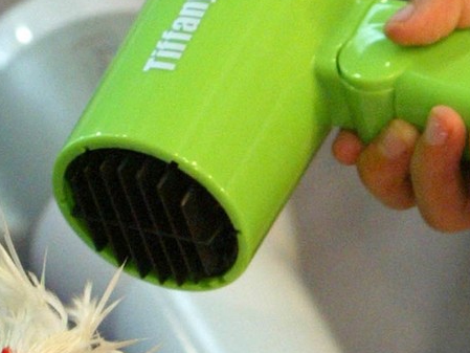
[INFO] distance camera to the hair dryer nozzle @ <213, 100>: 61cm
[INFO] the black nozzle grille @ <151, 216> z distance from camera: 63cm
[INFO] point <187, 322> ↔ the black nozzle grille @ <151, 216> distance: 12cm
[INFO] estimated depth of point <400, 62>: 63cm
